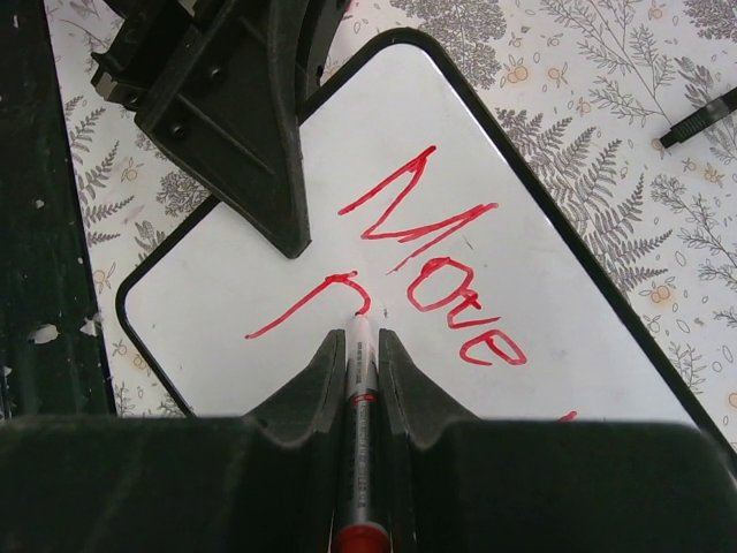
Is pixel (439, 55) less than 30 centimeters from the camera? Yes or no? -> yes
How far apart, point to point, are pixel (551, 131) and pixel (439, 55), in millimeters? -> 181 millimeters
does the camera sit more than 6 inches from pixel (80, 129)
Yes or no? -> yes
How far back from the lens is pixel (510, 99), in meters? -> 0.322 meters
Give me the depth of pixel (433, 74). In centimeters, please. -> 17.1 centimeters
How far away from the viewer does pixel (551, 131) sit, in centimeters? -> 31.7 centimeters
